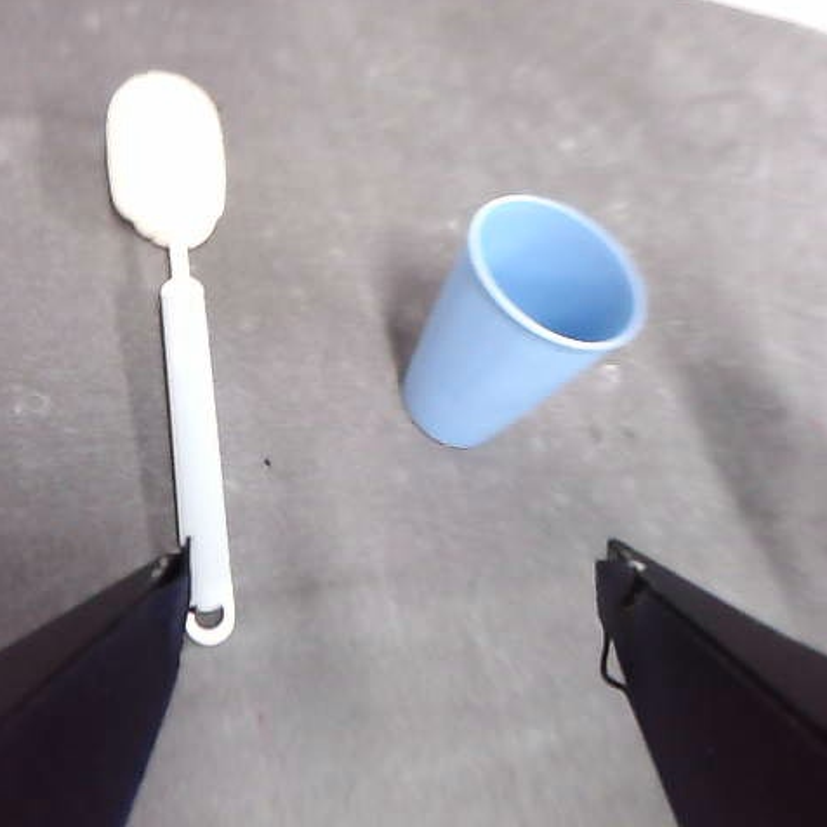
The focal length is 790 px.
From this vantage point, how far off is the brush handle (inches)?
12.4 inches
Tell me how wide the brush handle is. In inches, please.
0.7 inches
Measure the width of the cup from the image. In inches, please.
2.8 inches
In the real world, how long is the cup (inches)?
4.7 inches
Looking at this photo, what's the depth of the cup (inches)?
15.2 inches
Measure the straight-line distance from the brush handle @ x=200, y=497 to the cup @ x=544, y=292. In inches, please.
7.5 inches
